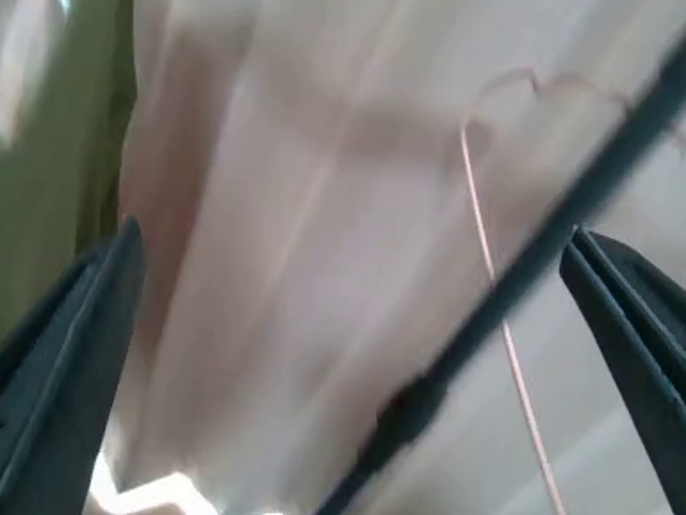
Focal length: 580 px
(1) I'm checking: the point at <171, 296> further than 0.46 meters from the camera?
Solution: Yep.
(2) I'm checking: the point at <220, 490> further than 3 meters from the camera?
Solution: Nope.
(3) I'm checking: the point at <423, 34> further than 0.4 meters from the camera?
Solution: Yep.
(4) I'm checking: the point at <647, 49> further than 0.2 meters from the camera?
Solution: Yep.
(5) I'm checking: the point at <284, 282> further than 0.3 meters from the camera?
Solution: Yep.
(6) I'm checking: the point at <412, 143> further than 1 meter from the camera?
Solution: Nope.
